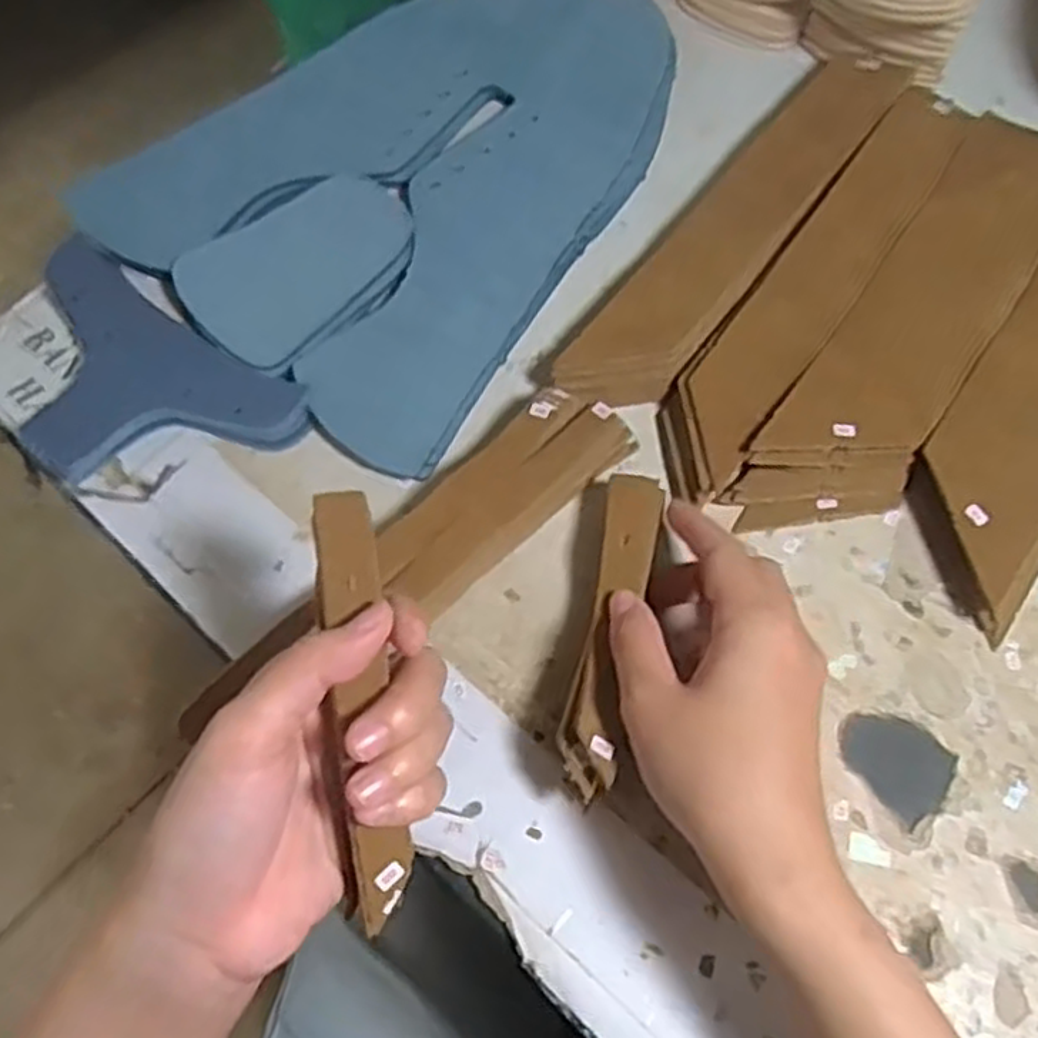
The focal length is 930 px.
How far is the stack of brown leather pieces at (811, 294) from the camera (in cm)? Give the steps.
Endpoints: (932, 97), (672, 483)
Actual size ≈ 21.1 cm
Size in pixels = √((932 − 672)² + (483 − 97)²) = 465 px
Distance = focal length × actual size / size in pixels = 930 × 21.1 / 465 = 42.2 cm
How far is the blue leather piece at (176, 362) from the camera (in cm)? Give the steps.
Endpoints: (20, 428), (309, 426)
Actual size ≈ 12.7 cm
Size in pixels = √((309 − 20)² + (428 − 426)²) = 289 px
Distance = focal length × actual size / size in pixels = 930 × 12.7 / 289 = 40.9 cm
